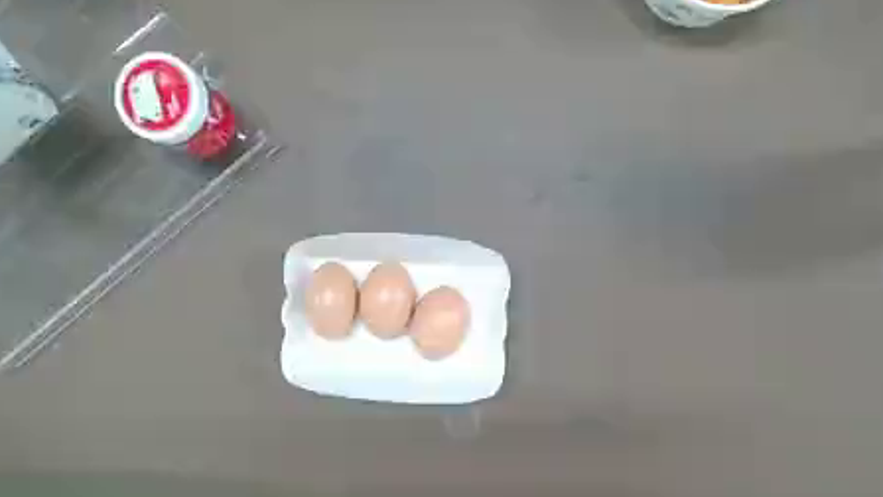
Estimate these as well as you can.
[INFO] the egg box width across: 17.4 cm
